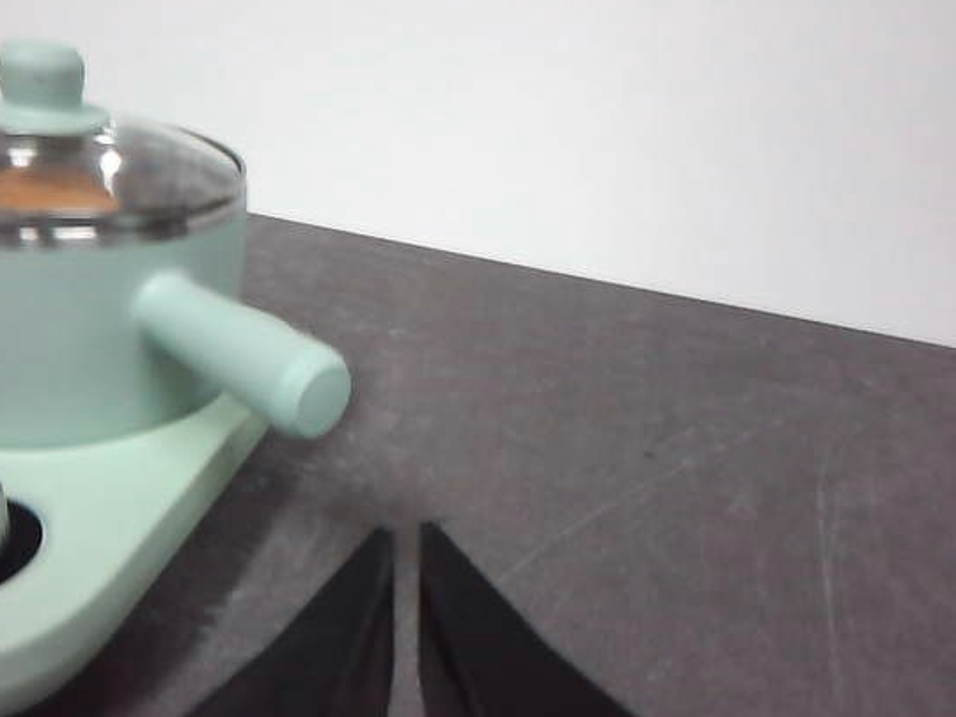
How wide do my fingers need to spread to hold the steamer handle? 3.0cm
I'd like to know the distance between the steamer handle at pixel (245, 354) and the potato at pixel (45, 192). 9.0cm
